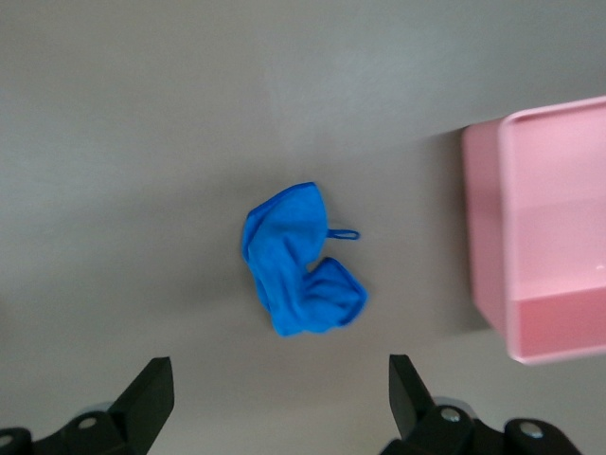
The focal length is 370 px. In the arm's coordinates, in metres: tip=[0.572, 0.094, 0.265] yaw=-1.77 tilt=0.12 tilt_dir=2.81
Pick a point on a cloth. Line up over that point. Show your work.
Cloth: pixel (287, 231)
Spot straight below the gripper: (295, 242)
Offset right in the picture ≈ -0.008 m
Offset up in the picture ≈ 0.009 m
Picture right, in the arm's axes = (cos(yaw), sin(yaw)) = (cos(-1.77), sin(-1.77)) = (-0.198, -0.980)
Picture up, in the arm's axes = (-sin(yaw), cos(yaw)) = (0.980, -0.198)
Move = offset right × picture right + offset up × picture up = -0.008 × (-0.198, -0.980) + 0.009 × (0.980, -0.198) = (0.010, 0.006) m
Target = tip + move = (0.572, 0.094) + (0.010, 0.006) = (0.582, 0.100) m
Distance to move = √(0.010² + 0.006²) = 0.012 m
Lined up before moving (within 0.02 m)? 0.012 < 0.02, so yes
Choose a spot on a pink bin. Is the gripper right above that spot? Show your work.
Pink bin: pixel (535, 161)
Spot straight below the gripper: (295, 242)
Offset right in the picture ≈ 0.266 m
Offset up in the picture ≈ 0.073 m
Picture right, in the arm's axes = (cos(yaw), sin(yaw)) = (cos(-1.77), sin(-1.77)) = (-0.198, -0.980)
Picture up, in the arm's axes = (-sin(yaw), cos(yaw)) = (0.980, -0.198)
Move = offset right × picture right + offset up × picture up = 0.266 × (-0.198, -0.980) + 0.073 × (0.980, -0.198) = (0.019, -0.275) m
Target = tip + move = (0.572, 0.094) + (0.019, -0.275) = (0.591, -0.181) m
Distance to move = √(0.019² + (-0.275)²) = 0.276 m
Lined up (within 0.02 m)? 0.276 ≥ 0.02, so no
